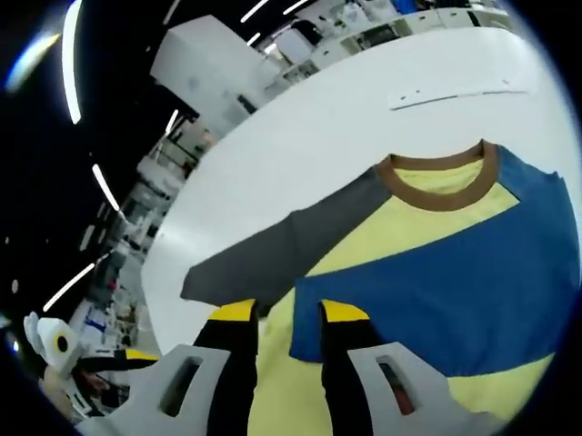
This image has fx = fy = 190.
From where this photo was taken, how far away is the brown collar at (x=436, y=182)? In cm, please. 14.4 centimetres.
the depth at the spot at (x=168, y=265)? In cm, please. 59.8 centimetres.
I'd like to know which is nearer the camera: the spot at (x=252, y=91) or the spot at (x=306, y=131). The spot at (x=306, y=131).
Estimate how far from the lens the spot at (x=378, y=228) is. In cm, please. 17.0 centimetres.
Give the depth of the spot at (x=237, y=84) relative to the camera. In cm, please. 206.1 centimetres.
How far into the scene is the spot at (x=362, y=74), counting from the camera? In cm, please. 39.8 centimetres.
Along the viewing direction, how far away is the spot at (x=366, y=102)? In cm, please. 30.7 centimetres.
